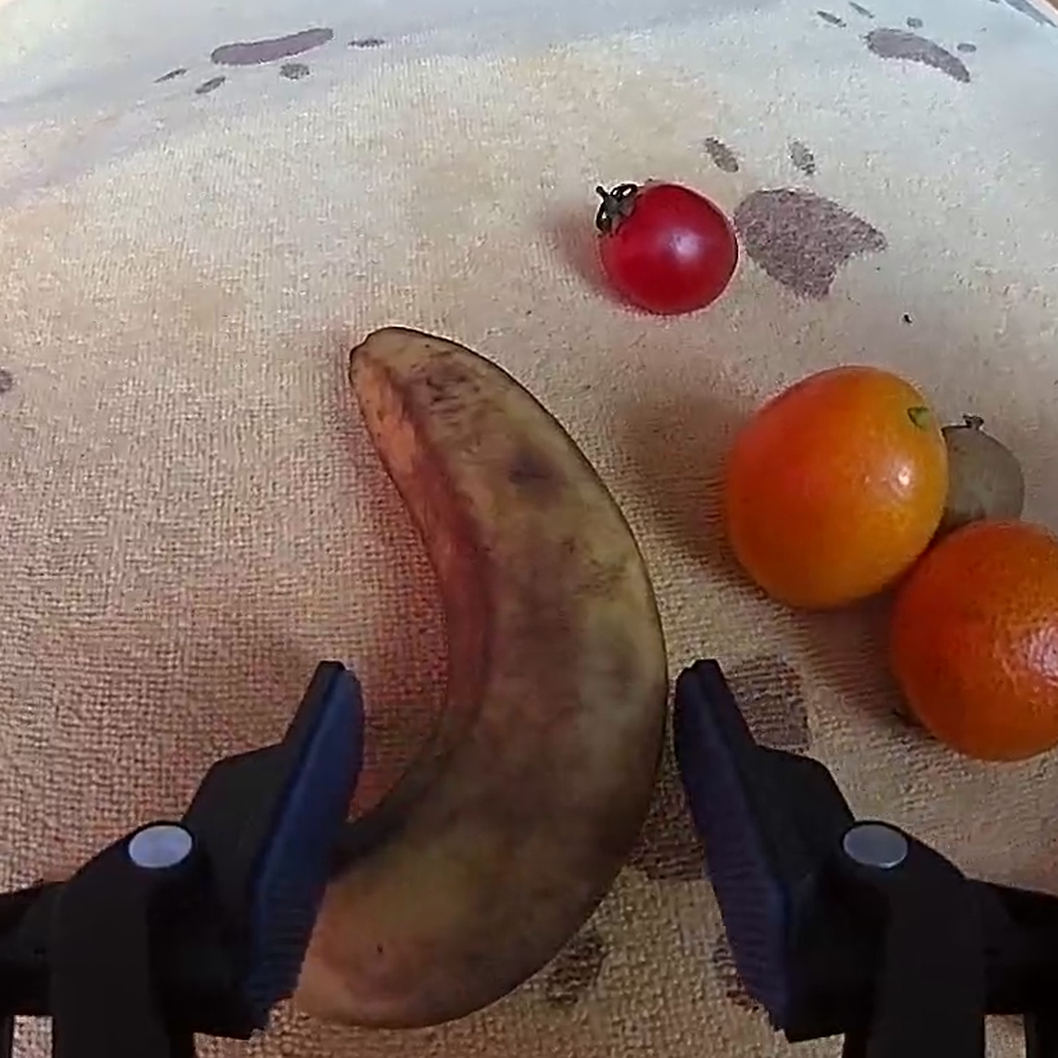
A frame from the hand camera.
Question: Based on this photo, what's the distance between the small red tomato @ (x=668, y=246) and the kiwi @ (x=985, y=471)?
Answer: 79 millimeters

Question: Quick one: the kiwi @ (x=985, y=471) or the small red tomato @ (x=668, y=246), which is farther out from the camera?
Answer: The small red tomato

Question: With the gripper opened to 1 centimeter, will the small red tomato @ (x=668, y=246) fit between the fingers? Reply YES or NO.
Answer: NO

